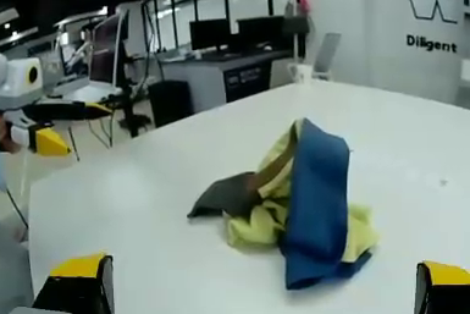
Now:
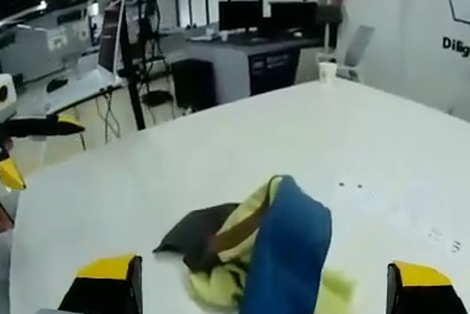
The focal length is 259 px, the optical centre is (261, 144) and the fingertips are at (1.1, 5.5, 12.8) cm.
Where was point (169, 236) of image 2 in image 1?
[199, 201]
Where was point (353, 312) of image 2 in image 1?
[374, 233]
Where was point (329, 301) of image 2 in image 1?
[354, 223]
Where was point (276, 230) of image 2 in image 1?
[308, 157]
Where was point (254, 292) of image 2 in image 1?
[296, 215]
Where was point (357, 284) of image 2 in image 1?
[370, 211]
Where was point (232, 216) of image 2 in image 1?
[264, 161]
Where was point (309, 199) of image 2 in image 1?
[329, 135]
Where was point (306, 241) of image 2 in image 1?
[334, 164]
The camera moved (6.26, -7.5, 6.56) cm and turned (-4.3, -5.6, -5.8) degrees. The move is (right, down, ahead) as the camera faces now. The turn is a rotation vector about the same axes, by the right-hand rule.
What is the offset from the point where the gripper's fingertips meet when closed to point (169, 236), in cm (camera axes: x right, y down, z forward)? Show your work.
Same point in image 1: (199, 201)
Lens distortion: too large to triangulate
Depth by eye ≈ 31.5 cm
Right of the camera ≈ -12.3 cm
Down from the camera ≈ 12.3 cm
From the fingertips = (right, down, depth) - fingertips = (-12.3, 12.3, 31.5) - (1.1, 5.5, 12.8) = (-13.4, 6.8, 18.7) cm
If I closed now, would that point be between the fingertips? no
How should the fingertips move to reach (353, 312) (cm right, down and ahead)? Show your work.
Same point in image 1: (374, 233)
Lens distortion: too large to triangulate
Depth by eye ≈ 22.7 cm
Right of the camera ≈ 10.1 cm
Down from the camera ≈ 18.4 cm
From the fingertips = (right, down, depth) - fingertips = (10.1, 18.4, 22.7) - (1.1, 5.5, 12.8) = (9.0, 12.9, 9.9) cm
If I closed now, would that point be between the fingertips? no
